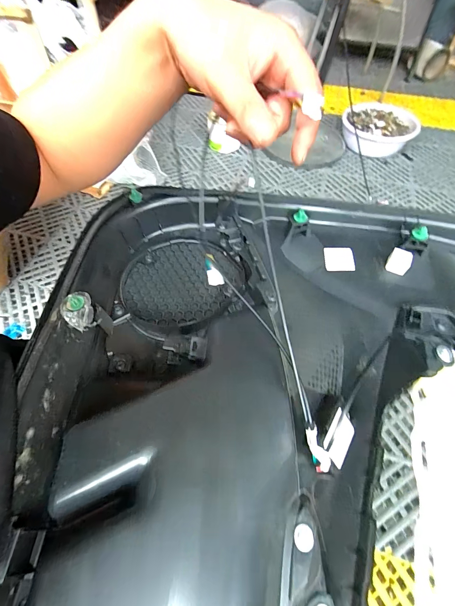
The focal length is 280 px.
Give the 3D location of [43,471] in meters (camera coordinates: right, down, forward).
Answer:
(-0.167, 0.152, 0.252)

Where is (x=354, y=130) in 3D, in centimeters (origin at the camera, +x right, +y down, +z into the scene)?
(65.9, -89.3, 144.2)

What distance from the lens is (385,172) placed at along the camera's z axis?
56.43 inches

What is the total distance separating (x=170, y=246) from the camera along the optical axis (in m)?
0.436

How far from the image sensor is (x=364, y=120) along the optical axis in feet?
4.885

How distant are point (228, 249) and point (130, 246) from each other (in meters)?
0.146

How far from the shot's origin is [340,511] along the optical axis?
0.246 metres

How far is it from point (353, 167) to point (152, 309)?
1.467 m

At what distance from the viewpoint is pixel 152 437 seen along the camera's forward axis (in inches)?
8.95

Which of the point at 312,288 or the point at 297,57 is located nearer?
the point at 297,57

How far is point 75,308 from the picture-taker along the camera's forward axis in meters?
0.300

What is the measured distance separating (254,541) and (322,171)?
1.573 m

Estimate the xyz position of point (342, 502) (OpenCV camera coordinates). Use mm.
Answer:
(103, 178, 249)

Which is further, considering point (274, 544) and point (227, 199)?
point (227, 199)

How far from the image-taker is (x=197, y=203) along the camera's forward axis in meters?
0.432

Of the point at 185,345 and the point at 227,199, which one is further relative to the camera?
the point at 227,199

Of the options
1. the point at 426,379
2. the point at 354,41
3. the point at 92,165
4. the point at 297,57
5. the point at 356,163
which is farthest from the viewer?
the point at 354,41

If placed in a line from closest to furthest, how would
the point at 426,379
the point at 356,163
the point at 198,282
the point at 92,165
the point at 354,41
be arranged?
the point at 426,379
the point at 92,165
the point at 198,282
the point at 356,163
the point at 354,41

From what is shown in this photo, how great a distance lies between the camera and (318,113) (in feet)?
0.658

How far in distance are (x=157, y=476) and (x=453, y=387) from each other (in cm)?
26.4

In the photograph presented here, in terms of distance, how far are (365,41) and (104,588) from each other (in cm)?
282.1

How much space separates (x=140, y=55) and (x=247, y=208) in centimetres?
22.8

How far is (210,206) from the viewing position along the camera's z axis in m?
0.437
